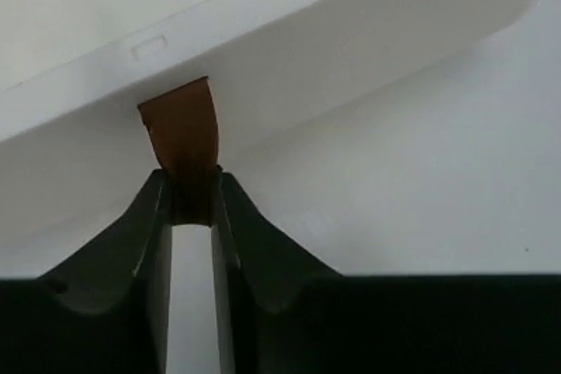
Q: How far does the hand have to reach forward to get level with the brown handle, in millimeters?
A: 9mm
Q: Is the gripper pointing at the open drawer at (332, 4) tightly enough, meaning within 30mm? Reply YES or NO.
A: NO
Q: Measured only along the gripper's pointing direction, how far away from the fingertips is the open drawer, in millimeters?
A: 28mm
